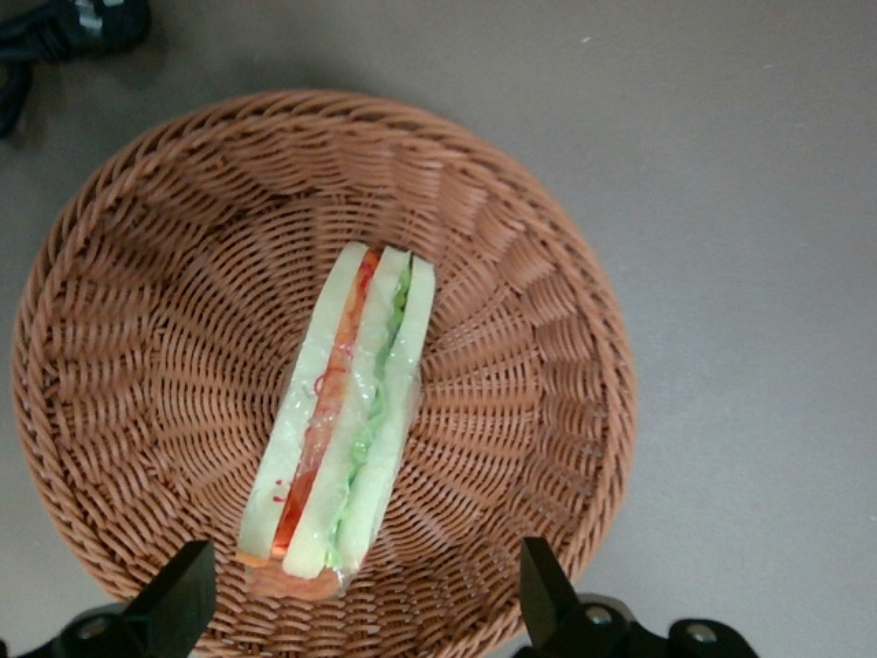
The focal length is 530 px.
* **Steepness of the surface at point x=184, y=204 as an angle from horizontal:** 63°
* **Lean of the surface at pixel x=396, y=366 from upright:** 39°
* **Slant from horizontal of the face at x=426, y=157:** 63°
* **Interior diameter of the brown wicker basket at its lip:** 264 millimetres
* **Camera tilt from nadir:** 11°
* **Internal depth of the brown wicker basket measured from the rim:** 44 millimetres
